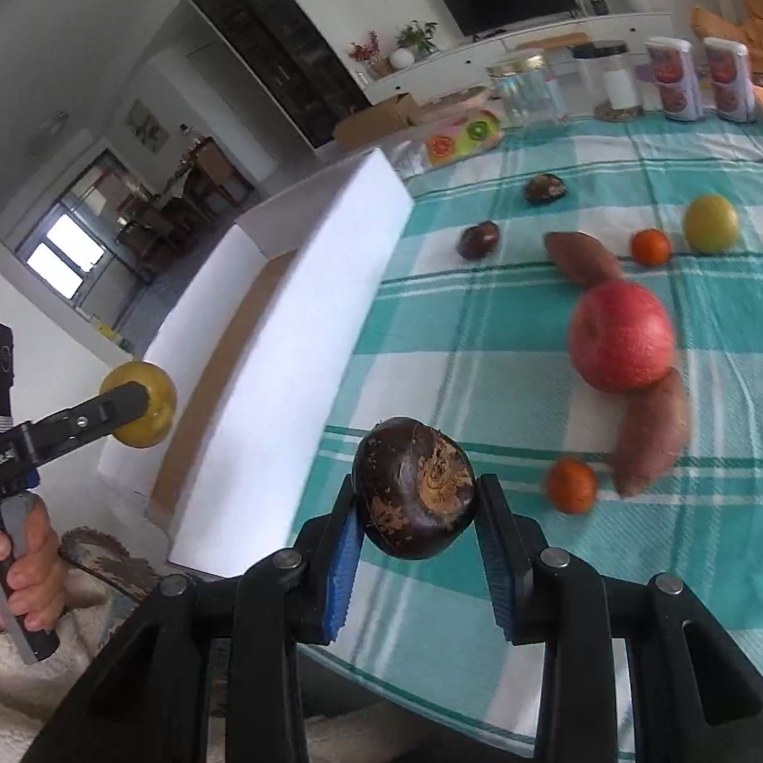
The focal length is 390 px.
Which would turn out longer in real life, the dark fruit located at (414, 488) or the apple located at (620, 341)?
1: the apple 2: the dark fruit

1

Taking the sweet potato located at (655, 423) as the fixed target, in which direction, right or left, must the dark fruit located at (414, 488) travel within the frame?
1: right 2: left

1

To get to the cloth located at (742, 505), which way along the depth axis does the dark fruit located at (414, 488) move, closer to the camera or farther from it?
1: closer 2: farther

2

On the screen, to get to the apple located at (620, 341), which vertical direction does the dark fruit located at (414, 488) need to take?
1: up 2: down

1

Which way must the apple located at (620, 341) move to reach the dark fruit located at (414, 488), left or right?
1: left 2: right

1

